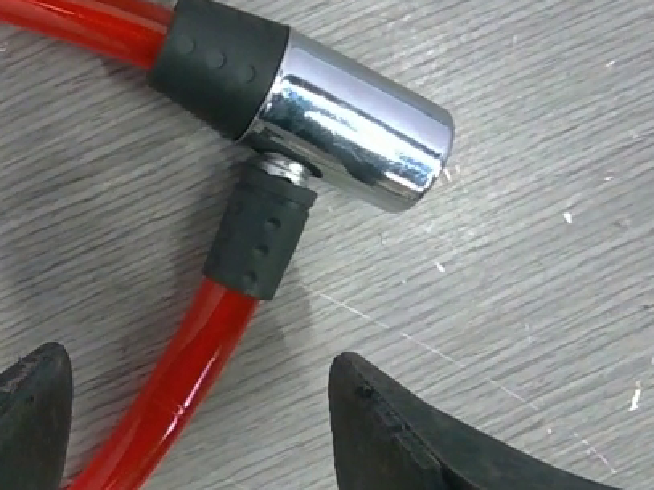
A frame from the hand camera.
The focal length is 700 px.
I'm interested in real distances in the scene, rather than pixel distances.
From the spot at (515, 4) to the spot at (246, 294) it is 3.5 inches.
A straight line from the spot at (97, 114) to the spot at (380, 363) would be 3.6 inches long.
From the look of it, the spot at (380, 363) is 7.0 inches from the camera.
The camera sees the spot at (559, 111) at a depth of 7.0 inches.
Of the spot at (558, 328) and the spot at (180, 182), the camera is closer to the spot at (180, 182).
